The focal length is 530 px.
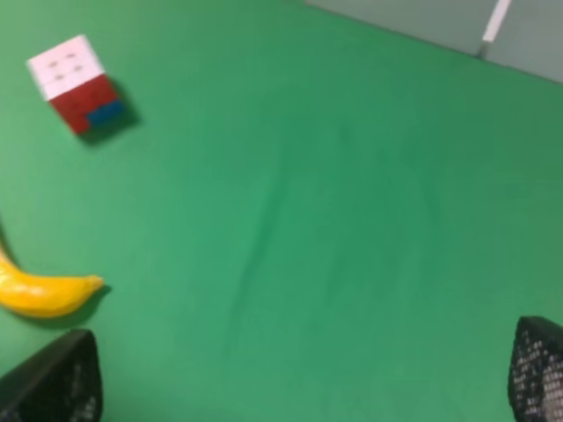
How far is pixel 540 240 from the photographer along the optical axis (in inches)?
18.53

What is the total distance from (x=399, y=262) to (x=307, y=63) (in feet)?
0.805

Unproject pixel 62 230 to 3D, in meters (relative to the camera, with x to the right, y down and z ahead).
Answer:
(-0.198, 0.015, 0.487)

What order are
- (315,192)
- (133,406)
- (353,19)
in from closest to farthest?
1. (133,406)
2. (315,192)
3. (353,19)

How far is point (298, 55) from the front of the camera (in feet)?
1.910

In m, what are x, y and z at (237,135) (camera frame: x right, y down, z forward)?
(-0.042, -0.079, 0.534)

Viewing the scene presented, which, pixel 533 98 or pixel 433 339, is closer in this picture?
pixel 433 339

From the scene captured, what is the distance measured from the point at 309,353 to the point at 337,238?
4.19 inches

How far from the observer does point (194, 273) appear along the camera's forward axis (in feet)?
1.529

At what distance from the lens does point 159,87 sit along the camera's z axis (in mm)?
565

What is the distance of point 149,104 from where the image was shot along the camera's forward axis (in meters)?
0.554

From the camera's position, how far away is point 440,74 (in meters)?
0.564

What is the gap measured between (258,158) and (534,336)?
1.411 feet

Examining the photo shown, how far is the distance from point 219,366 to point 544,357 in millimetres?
356

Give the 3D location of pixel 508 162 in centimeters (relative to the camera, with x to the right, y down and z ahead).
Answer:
(21.8, -5.0, 50.9)

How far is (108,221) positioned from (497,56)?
0.424 m

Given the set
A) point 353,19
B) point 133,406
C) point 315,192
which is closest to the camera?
point 133,406

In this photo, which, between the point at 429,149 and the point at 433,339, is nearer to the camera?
the point at 433,339

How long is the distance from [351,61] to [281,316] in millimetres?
293

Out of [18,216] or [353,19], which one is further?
[353,19]

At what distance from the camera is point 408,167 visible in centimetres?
51.0

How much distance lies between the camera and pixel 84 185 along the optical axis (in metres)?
0.509

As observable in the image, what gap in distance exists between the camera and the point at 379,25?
23.04 inches
